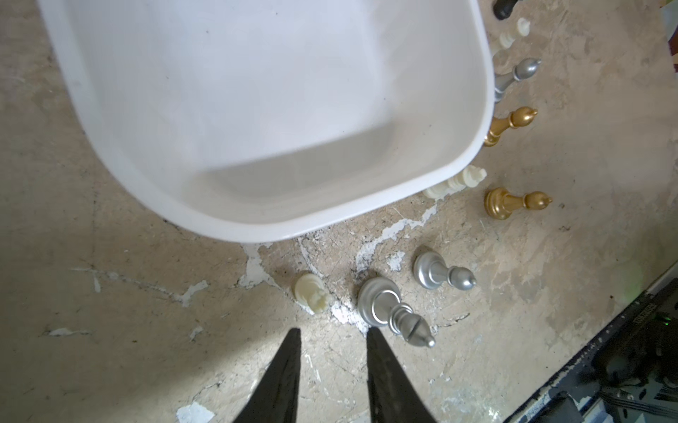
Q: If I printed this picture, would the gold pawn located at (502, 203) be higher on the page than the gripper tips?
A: Yes.
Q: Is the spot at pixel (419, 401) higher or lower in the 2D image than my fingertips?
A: In the 2D image, the spot at pixel (419, 401) appears lower than the fingertips.
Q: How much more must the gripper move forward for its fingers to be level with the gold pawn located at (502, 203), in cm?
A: 10.9 centimetres in the pointing direction.
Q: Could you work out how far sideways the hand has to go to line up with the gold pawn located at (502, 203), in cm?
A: 13.4 centimetres to the right.
